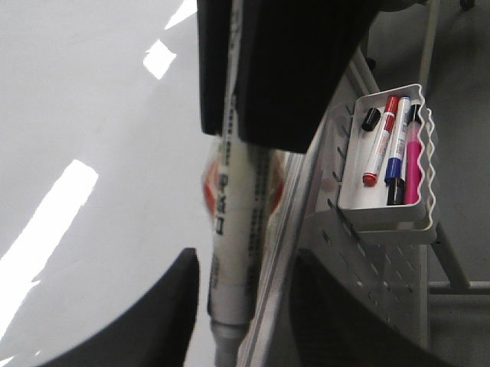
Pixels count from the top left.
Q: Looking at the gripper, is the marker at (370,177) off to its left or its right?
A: right
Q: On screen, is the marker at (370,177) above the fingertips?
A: yes
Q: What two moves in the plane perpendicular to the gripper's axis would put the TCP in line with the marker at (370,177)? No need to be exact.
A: right 6 inches / down 4 inches
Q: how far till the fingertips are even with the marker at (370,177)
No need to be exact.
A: roughly 12 inches
